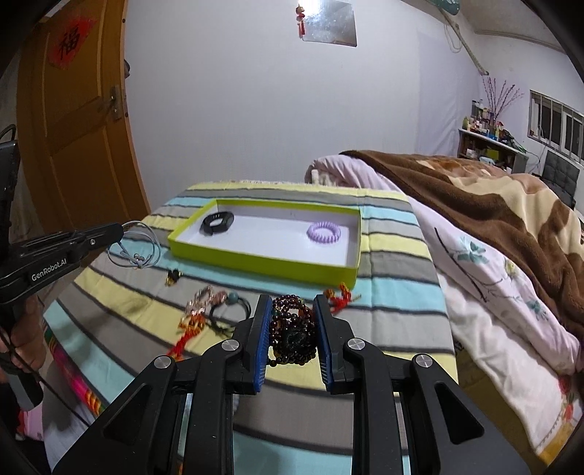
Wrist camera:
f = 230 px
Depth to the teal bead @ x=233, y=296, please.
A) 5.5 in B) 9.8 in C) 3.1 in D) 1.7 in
B)
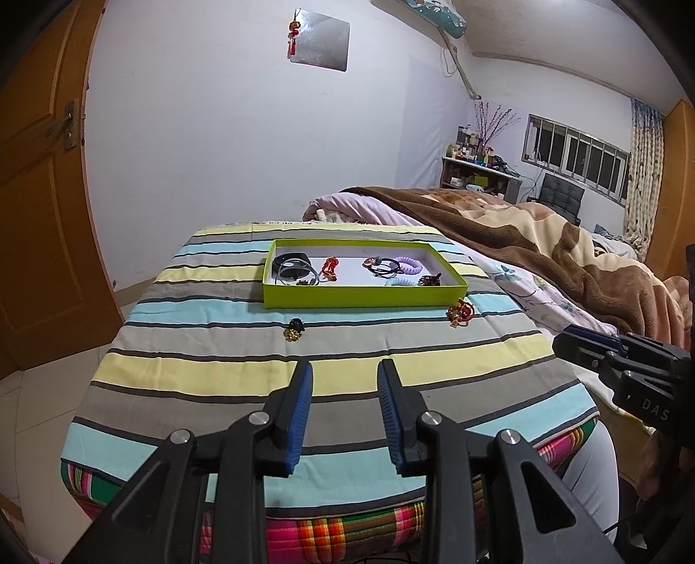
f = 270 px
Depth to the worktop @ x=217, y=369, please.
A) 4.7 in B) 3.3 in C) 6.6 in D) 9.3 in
D)
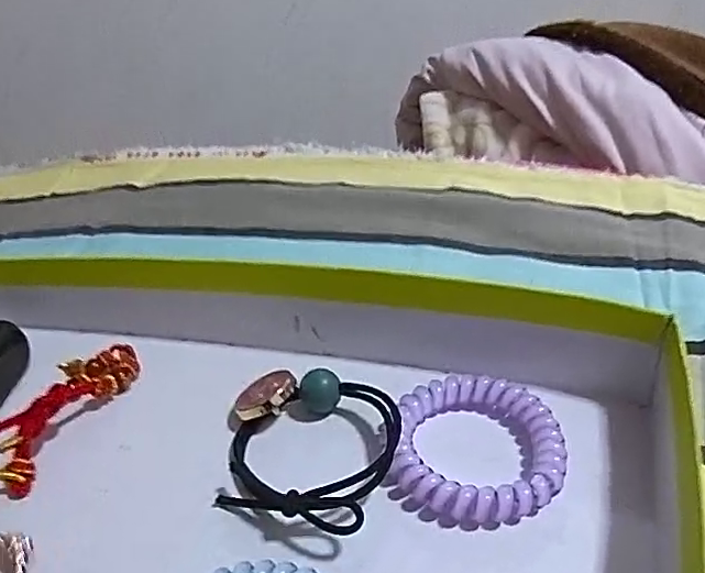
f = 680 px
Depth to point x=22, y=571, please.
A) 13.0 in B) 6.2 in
B)
